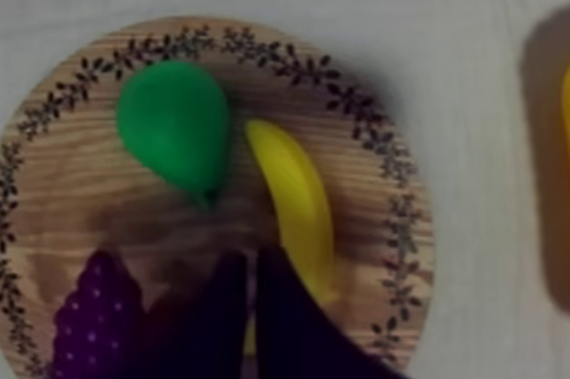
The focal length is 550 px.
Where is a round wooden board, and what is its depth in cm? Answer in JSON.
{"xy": [57, 214], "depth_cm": 34.4}
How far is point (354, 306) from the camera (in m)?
0.323
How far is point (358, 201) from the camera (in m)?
0.326
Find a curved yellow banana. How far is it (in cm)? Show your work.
Pixel: (297, 207)
Edge pixels: (273, 125), (328, 296)
Apparent size = sqrt((328 - 273)^2 + (296 - 125)^2) = 180 px
Actual size ≈ 10.3 cm
Depth = focal length * actual size / apparent size = 550 * 10.3 / 180 = 31.5 cm
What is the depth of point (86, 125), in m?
0.343
